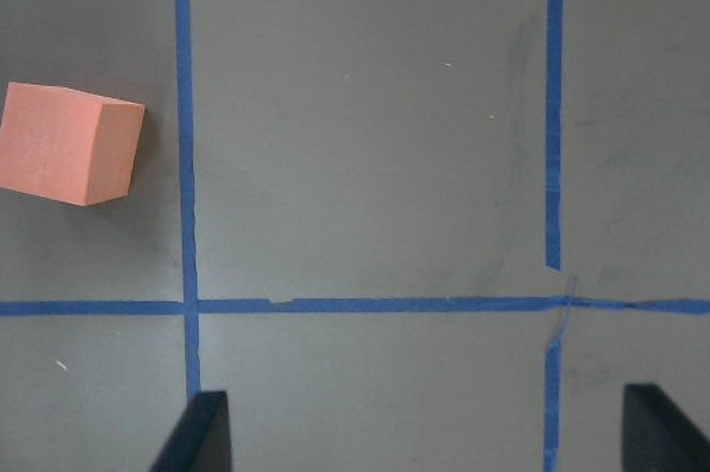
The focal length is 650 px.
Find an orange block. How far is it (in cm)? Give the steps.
Location: (67, 140)
Edges: (55, 198), (77, 92)
Span in the image = √((77 − 55)² + (198 − 92)²) = 108 px
Real span ≈ 6.3 cm
Distance from the camera = focal length × real span ÷ span in the image = 650 × 6.3 ÷ 108 = 37.9 cm
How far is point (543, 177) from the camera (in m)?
0.422
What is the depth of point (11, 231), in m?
0.442
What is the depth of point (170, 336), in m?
0.443
